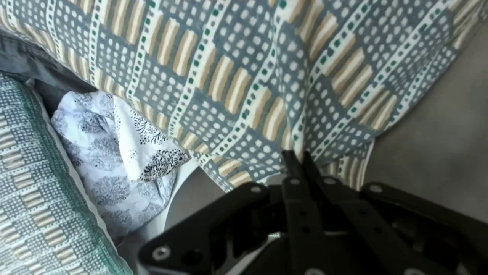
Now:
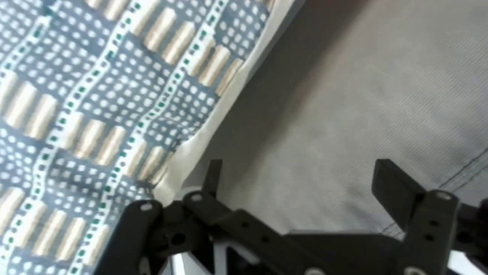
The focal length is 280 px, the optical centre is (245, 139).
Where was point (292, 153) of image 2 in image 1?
hidden
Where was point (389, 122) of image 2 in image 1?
hidden
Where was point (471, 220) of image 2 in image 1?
on the gripper
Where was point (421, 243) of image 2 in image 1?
on the gripper
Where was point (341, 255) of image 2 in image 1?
on the gripper
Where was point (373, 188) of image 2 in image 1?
on the gripper
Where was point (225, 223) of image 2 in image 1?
on the gripper
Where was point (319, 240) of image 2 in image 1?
on the gripper
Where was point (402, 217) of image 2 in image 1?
on the gripper
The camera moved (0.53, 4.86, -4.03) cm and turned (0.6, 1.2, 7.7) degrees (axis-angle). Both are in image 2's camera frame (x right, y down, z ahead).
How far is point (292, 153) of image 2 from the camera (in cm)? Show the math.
Match in image 1: hidden, so can't triangulate
Depth by eye ≈ 30.3 cm
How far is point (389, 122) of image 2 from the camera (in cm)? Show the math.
Match in image 1: hidden, so can't triangulate
Depth by eye ≈ 24.4 cm
